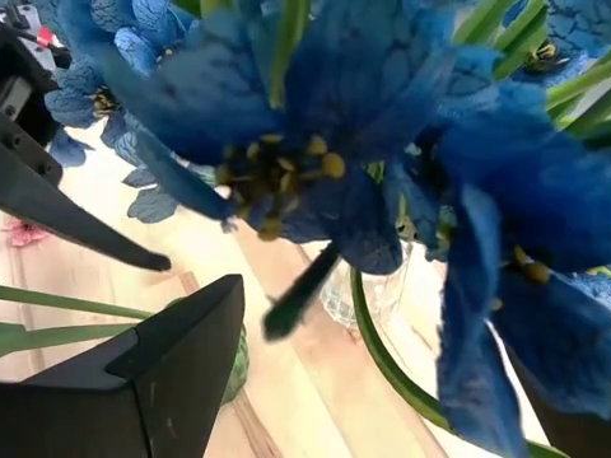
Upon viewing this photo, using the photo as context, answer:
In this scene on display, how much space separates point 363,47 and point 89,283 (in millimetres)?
344

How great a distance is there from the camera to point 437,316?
0.335 metres

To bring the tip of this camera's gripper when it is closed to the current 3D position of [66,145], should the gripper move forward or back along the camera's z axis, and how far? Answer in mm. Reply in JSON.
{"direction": "forward", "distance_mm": 92}

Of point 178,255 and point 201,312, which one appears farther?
point 178,255

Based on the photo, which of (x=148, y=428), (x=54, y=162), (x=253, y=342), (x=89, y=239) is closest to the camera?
(x=148, y=428)

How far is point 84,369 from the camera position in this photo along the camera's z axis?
6.4cm

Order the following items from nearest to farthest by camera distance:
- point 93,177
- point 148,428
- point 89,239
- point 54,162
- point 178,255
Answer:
point 148,428, point 89,239, point 54,162, point 178,255, point 93,177

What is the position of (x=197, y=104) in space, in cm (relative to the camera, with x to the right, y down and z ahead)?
(-1.9, -2.2, 7.6)

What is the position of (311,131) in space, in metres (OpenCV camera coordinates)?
(0.001, -0.017, 0.074)

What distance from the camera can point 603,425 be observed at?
0.066m

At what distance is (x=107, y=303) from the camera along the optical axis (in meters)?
0.336

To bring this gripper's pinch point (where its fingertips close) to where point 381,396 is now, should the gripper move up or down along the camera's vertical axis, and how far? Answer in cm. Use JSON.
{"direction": "down", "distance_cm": 10.3}

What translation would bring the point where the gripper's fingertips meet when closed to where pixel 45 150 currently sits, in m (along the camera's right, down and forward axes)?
(-0.126, -0.050, 0.071)

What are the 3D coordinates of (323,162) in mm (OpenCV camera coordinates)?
(4, -12, 76)

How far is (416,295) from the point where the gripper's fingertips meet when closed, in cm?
25.3

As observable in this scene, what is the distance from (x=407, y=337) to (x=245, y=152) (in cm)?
28.1

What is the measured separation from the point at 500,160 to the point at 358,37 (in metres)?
0.031

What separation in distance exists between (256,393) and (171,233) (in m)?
0.165

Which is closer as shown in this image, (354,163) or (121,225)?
(354,163)

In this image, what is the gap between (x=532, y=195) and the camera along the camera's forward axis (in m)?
0.066

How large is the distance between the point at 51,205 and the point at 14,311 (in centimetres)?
22.8

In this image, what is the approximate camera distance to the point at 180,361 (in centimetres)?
7.4

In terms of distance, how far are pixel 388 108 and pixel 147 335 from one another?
0.057 meters

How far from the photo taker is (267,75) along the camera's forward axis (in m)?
0.072

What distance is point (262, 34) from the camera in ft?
0.228

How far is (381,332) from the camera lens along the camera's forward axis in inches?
12.78

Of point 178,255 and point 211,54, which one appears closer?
point 211,54
